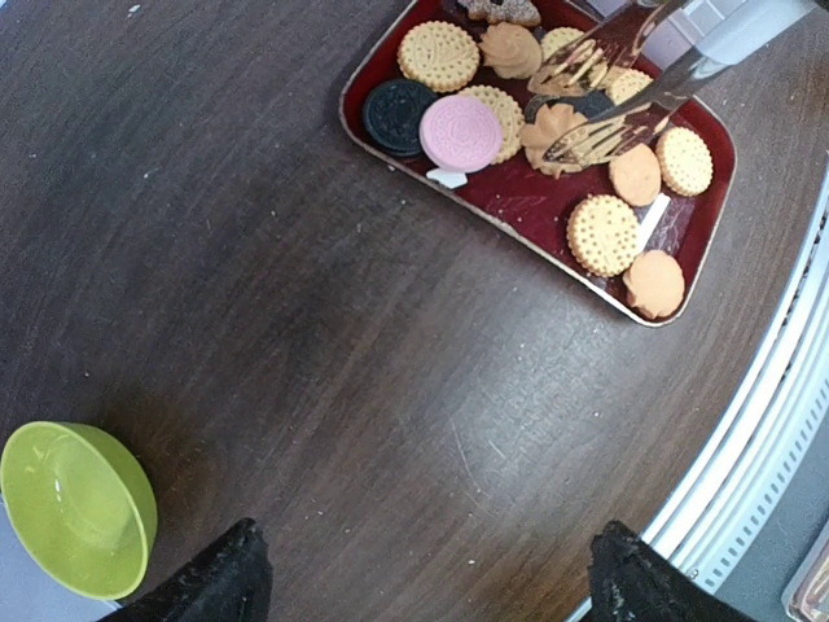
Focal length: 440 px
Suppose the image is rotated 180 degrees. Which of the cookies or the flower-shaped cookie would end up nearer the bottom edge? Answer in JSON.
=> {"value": "the flower-shaped cookie"}
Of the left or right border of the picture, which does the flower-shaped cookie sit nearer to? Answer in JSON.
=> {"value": "right"}
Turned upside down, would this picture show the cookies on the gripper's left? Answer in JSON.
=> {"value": "yes"}
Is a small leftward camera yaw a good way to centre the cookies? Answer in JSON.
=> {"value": "no"}
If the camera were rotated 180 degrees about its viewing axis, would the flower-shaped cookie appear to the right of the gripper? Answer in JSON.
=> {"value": "no"}
